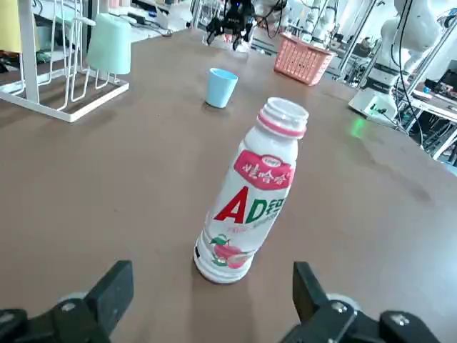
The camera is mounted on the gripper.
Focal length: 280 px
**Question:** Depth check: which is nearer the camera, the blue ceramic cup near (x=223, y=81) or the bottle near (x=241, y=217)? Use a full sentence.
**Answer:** Between the blue ceramic cup near (x=223, y=81) and the bottle near (x=241, y=217), the lens is nearest to the bottle.

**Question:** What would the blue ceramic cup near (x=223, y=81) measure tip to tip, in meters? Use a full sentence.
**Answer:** The overall length of the blue ceramic cup near (x=223, y=81) works out to 0.104 meters.

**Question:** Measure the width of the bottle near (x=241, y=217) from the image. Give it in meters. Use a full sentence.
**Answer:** The real width of the bottle near (x=241, y=217) is roughly 0.058 meters.

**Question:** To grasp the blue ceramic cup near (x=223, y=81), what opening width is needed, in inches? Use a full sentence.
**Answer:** The width across the blue ceramic cup near (x=223, y=81) works out to 2.6 inches.

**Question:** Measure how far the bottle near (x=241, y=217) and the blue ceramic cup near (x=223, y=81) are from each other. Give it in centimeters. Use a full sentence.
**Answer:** As the crow flies, the bottle near (x=241, y=217) to the blue ceramic cup near (x=223, y=81) is 51.6 centimeters.

